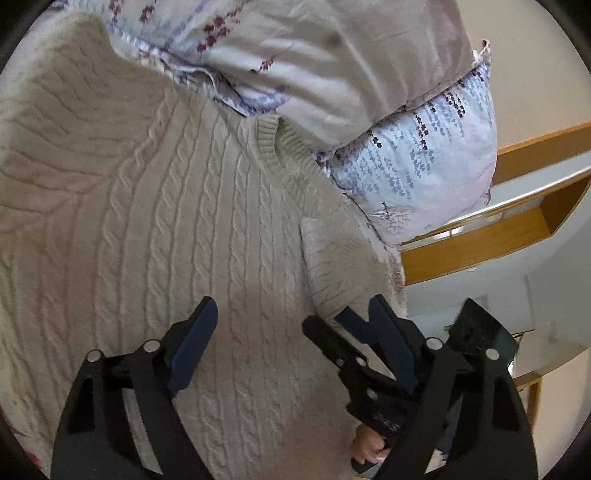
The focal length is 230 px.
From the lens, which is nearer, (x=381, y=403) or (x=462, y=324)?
(x=381, y=403)

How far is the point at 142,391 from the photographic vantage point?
0.153 ft

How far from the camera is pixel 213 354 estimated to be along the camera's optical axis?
0.113 meters

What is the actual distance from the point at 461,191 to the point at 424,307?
3883 mm

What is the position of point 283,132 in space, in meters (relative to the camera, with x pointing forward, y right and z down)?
(0.220, -0.012, -0.116)

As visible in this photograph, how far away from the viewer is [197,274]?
4.82 inches

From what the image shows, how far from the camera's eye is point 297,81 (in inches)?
6.77

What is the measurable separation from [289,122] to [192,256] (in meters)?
0.169

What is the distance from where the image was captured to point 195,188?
0.450ft

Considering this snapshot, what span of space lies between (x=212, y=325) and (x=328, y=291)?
0.142m

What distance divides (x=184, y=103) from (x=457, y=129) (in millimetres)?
406

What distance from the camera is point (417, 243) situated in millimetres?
1663

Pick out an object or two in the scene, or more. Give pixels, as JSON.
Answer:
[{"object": "cream cable-knit sweater", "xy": [177, 229]}, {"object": "wooden ledge", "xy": [498, 229]}]

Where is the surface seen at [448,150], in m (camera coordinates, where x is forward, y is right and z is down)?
(0.311, 0.275, -0.162)

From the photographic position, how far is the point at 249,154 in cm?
19.6

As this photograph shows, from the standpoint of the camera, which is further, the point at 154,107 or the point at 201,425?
the point at 154,107

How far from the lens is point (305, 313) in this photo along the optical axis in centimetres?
19.9

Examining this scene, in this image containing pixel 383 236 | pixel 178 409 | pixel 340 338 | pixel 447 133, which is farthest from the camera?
pixel 383 236
